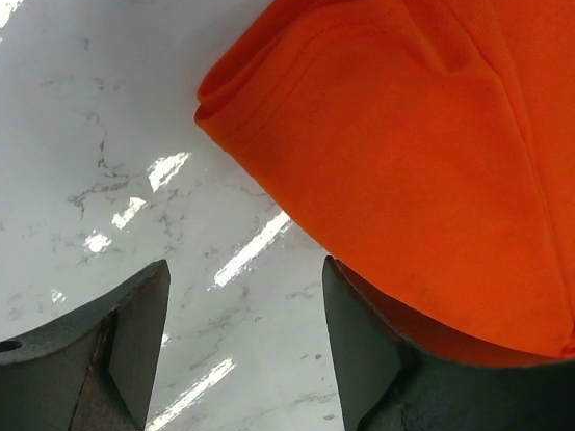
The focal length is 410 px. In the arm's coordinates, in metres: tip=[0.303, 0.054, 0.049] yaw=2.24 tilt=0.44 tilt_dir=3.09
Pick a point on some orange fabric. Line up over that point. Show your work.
Orange fabric: at (395, 101)
Going straight down, the gripper lands at: (218, 217)
Gap right in the image ≈ 0.077 m
Gap up in the image ≈ 0.047 m
Image right, in the arm's axes = (cos(yaw), sin(yaw)) = (cos(2.24), sin(2.24)) = (-0.620, 0.784)
Image up, in the arm's axes = (-sin(yaw), cos(yaw)) = (-0.784, -0.620)
Move = gap right · image right + gap up · image up = 0.077 · (-0.620, 0.784) + 0.047 · (-0.784, -0.620) = (-0.085, 0.031) m
Goal = tip + move = (0.303, 0.054) + (-0.085, 0.031) = (0.218, 0.085) m
Length of the move = √((-0.085)² + 0.031²) = 0.090 m
Already lined up (within 0.02 m)? 0.090 ≥ 0.02, so no
